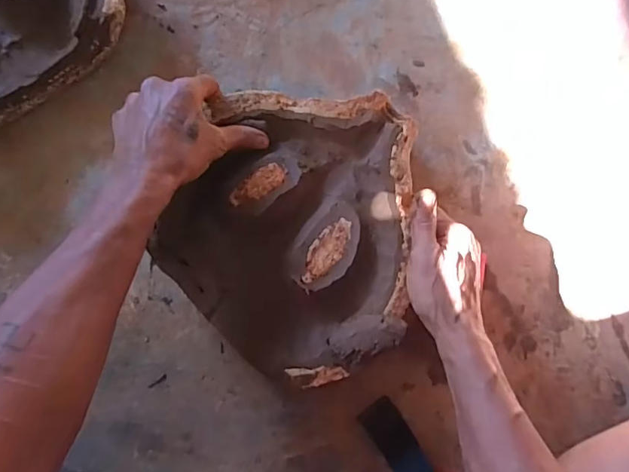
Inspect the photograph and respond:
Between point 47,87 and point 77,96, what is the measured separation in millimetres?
29

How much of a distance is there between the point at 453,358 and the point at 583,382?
0.21m

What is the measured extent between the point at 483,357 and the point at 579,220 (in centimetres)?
44.2

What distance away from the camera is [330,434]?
510 millimetres

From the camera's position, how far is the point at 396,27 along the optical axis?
1.695 feet

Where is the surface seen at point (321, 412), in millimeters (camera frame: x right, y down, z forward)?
(7, 178, 510)

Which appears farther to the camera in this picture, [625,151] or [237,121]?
[625,151]

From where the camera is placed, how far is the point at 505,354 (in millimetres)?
524

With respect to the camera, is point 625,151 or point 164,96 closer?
point 164,96

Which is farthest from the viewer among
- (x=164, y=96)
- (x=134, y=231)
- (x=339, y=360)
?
(x=339, y=360)

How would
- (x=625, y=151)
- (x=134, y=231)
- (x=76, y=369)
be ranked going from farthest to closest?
(x=625, y=151), (x=134, y=231), (x=76, y=369)

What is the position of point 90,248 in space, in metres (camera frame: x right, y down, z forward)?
(-0.156, 0.007, 0.331)

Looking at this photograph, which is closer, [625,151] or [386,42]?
[386,42]

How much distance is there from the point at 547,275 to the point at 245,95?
1.229ft

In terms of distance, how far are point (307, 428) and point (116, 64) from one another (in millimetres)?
433

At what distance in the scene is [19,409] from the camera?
0.28 m

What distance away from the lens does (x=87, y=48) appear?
1.491 feet

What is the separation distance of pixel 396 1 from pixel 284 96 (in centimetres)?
18.9

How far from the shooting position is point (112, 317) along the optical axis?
33.5cm

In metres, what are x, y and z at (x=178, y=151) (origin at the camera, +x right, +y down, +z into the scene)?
(-0.112, -0.071, 0.382)

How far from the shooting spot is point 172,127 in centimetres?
38.4

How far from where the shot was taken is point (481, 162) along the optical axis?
1.722 feet

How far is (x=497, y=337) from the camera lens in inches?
20.60
